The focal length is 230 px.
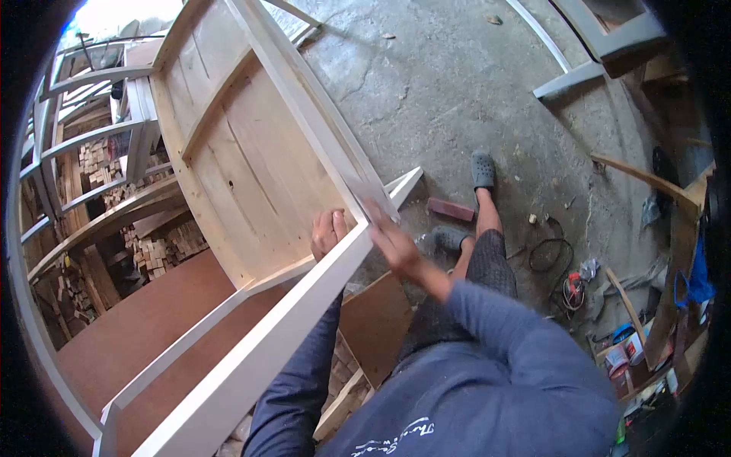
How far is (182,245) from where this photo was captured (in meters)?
1.649

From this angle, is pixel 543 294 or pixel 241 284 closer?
pixel 241 284

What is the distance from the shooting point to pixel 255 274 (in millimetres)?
701

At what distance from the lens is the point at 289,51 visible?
0.421m

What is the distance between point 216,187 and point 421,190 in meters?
0.993

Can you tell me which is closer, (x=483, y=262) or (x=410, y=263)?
(x=410, y=263)

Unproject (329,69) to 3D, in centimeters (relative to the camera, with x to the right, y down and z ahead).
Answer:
(-21.0, -93.8, 112.2)

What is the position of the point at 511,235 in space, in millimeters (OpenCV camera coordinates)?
(826, 33, 1134)

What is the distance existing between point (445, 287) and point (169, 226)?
2241mm

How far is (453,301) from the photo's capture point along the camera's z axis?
0.382 m

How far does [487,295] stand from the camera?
13.98 inches

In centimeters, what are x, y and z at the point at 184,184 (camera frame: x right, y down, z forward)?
(-63.1, -15.7, 62.3)

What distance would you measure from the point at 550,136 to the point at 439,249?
917 millimetres

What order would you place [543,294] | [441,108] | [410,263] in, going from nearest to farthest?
[410,263], [441,108], [543,294]

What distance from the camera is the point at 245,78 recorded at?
472 millimetres

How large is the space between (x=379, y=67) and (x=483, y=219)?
944mm

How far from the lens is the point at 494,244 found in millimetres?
665

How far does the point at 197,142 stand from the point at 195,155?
2.09 inches

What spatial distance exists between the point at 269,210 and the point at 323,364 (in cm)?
42.1

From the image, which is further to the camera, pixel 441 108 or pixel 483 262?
pixel 441 108

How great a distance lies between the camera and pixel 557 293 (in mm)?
1123

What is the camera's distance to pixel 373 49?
1005 millimetres

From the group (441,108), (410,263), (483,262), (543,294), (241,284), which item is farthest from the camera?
(543,294)
